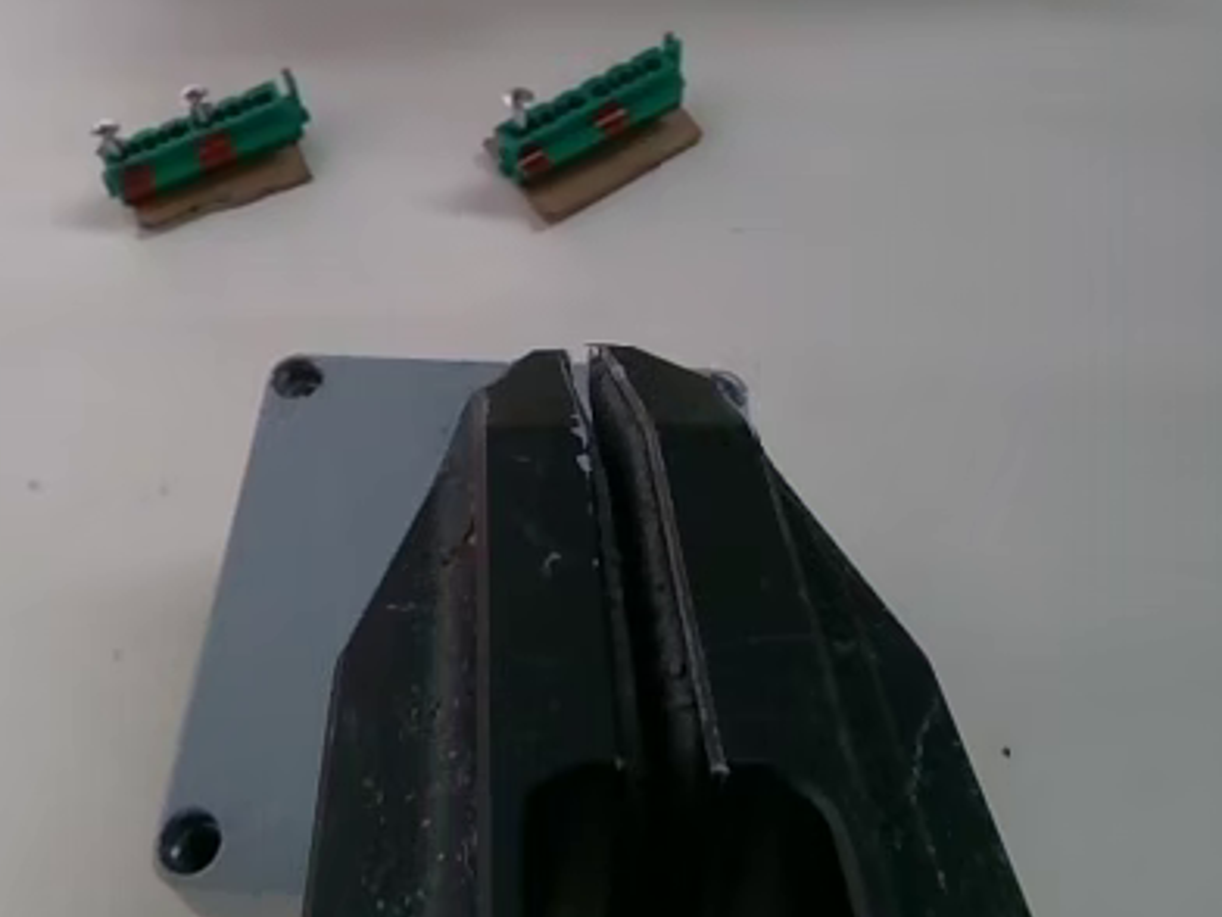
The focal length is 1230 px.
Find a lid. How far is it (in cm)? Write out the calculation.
Pixel: (297, 591)
Opposite edges: (197, 892), (392, 359)
Size in the image = √((392 - 197)² + (892 - 359)²) = 568 px
True size ≈ 7.4 cm
Distance from the camera = focal length · true size / size in the image = 1230 · 7.4 / 568 = 16.0 cm
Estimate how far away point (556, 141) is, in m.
0.271
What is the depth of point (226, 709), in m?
0.153
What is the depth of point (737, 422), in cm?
7.8
